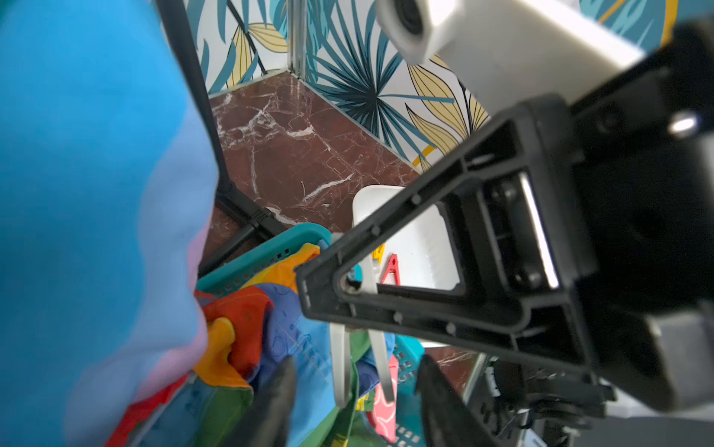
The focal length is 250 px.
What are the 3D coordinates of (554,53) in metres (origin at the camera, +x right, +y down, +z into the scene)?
(0.058, -0.046, 0.073)

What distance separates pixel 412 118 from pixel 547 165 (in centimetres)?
58.1

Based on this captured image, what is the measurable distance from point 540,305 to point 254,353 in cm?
19.1

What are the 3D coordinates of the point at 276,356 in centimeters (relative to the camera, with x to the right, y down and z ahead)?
(-6.3, 9.8, 19.6)

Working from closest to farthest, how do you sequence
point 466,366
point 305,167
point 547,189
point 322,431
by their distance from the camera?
point 547,189 → point 322,431 → point 466,366 → point 305,167

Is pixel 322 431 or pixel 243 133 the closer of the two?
pixel 322 431

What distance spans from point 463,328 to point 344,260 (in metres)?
0.041

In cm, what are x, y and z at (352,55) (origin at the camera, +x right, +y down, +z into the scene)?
(-0.9, -38.0, 60.8)

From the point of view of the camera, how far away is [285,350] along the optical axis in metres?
0.204

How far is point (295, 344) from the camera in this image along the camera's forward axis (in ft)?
0.704

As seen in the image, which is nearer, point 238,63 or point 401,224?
point 401,224

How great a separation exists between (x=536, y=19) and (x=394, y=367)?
0.282 meters

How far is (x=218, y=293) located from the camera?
10.68 inches

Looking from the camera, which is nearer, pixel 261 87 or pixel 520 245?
pixel 520 245

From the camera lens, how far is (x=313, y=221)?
1.503ft

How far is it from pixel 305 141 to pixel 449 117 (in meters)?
0.316

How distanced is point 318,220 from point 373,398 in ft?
0.953

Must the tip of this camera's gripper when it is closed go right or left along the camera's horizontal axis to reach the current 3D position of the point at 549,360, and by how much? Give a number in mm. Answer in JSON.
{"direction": "right", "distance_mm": 49}

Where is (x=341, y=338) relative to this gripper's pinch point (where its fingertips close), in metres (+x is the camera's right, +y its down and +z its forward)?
(-0.006, -0.007, 0.004)

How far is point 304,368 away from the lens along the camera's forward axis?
20.2cm

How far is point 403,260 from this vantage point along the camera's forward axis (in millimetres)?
452

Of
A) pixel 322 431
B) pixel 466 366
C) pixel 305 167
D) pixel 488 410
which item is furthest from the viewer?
pixel 305 167

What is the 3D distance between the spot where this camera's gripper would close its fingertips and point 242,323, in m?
0.116

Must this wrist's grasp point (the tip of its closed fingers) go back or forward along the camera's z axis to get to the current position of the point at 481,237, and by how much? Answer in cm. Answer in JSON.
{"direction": "back", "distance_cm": 2.0}

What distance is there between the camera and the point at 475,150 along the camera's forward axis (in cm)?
6.9

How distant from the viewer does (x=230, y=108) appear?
0.559 meters

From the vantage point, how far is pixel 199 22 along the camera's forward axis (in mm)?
499
